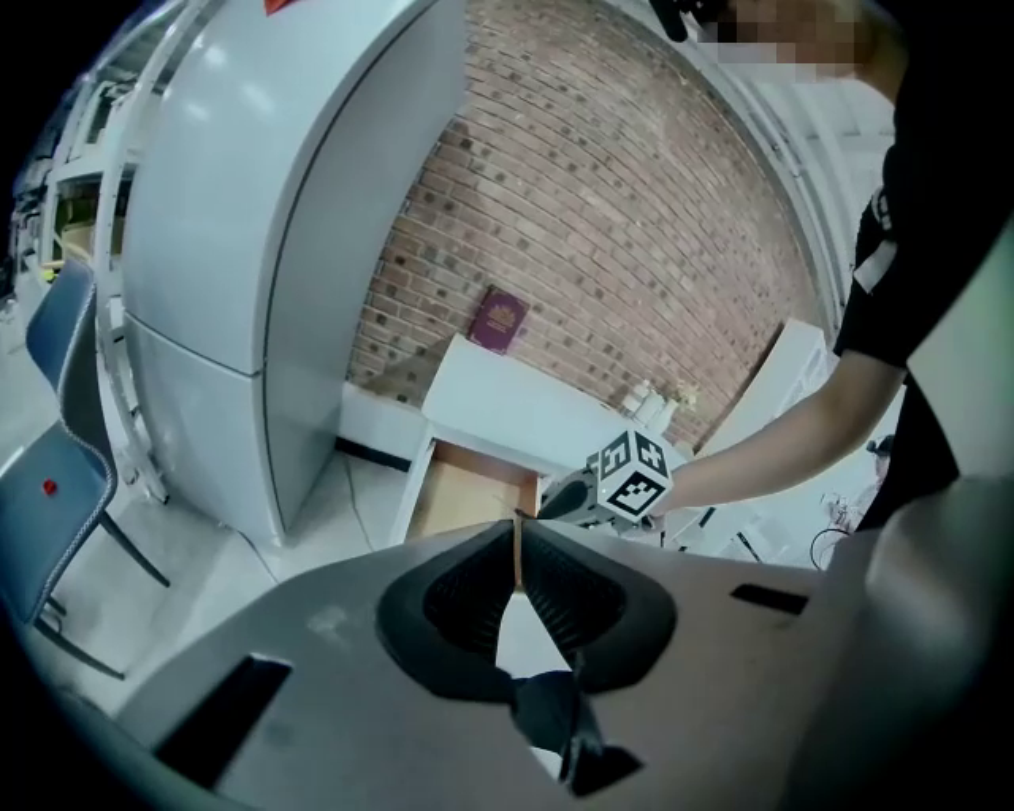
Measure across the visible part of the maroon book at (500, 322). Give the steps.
True size ≈ 15.7 cm
Edges: (479, 312), (518, 331)
Apparent size = √((518 - 479)² + (331 - 312)²) = 43 px
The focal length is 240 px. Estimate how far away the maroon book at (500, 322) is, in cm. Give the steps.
Depth = focal length · true size / apparent size = 240 · 15.7 / 43 = 87.6 cm
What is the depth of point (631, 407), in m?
1.09
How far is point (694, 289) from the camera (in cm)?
92.3
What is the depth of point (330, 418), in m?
0.81
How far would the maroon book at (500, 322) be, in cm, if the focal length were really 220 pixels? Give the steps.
Depth = focal length · true size / apparent size = 220 · 15.7 / 43 = 80.3 cm
